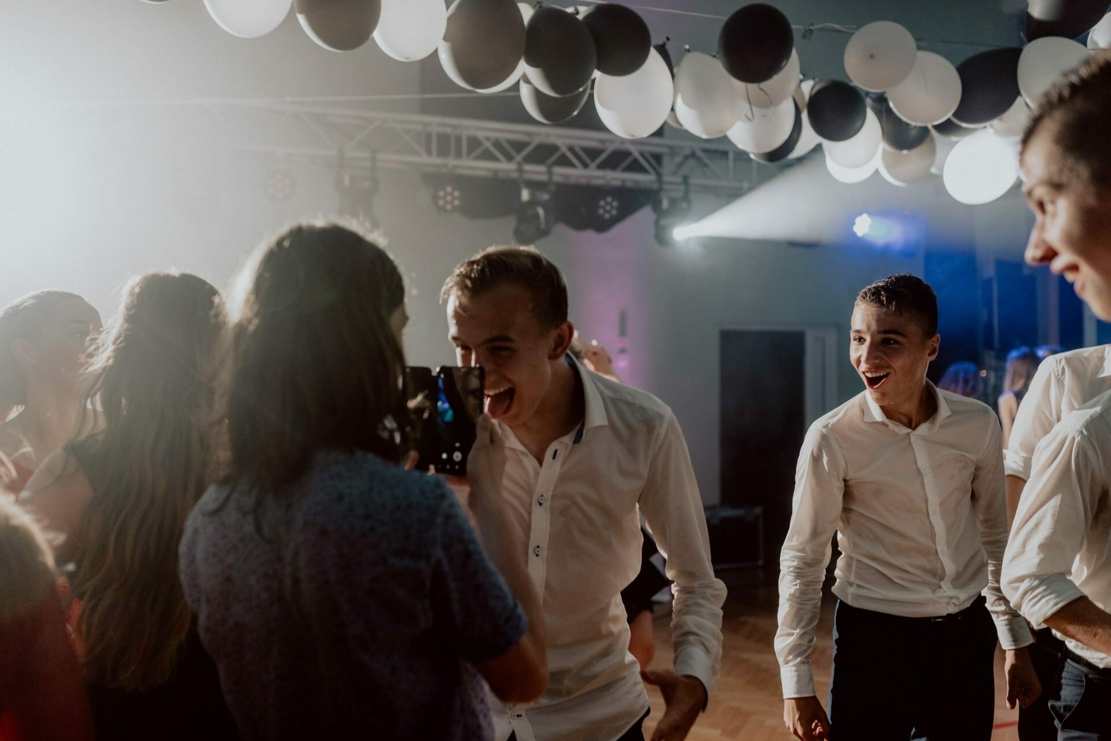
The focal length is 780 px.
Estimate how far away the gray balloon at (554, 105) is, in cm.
389.8
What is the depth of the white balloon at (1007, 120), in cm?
423.0
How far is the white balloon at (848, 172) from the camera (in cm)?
494.1
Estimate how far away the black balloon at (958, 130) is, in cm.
435.9
